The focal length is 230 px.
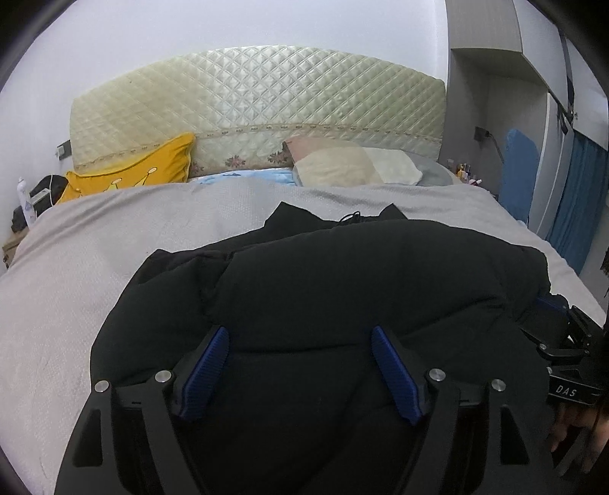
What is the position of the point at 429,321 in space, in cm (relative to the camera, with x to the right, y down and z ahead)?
(7.0, 3.1, 11.2)

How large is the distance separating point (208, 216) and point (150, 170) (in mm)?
391

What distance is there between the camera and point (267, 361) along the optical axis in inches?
4.27

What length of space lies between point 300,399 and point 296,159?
2.409ft

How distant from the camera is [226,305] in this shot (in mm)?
121

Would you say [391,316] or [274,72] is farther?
[274,72]

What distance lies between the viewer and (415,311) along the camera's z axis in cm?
11.5

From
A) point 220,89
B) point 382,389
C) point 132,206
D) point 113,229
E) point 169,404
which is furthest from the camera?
point 220,89

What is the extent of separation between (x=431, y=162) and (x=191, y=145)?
0.878 meters

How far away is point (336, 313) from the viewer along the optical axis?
0.118 metres

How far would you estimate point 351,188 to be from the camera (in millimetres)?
544

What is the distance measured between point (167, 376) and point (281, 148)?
88.4cm

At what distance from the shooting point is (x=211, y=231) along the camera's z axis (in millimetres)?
364

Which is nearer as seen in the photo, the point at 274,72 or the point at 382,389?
the point at 382,389

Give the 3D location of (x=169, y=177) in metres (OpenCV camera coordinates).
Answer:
(-0.386, -0.259, 0.572)

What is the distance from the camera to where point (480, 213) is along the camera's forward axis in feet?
1.601

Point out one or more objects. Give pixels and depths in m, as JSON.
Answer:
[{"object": "black jacket", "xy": [343, 273], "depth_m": 0.124}]

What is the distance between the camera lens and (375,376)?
3.90 inches
